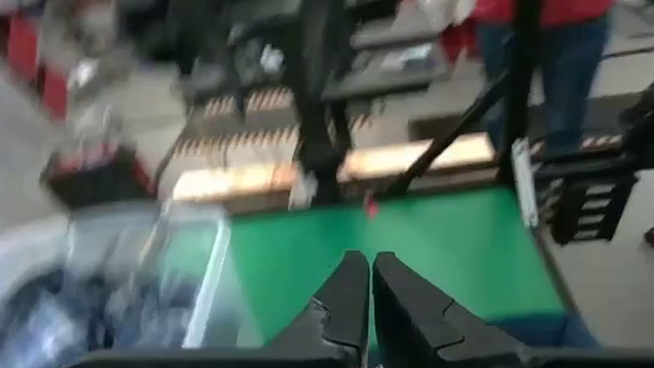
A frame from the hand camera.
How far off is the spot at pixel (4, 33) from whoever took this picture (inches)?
104.3

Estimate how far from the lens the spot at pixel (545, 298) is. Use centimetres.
56.6

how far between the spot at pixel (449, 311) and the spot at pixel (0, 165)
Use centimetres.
392.3

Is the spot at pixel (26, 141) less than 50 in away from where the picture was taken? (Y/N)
N.

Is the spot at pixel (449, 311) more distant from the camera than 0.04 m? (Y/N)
Y.

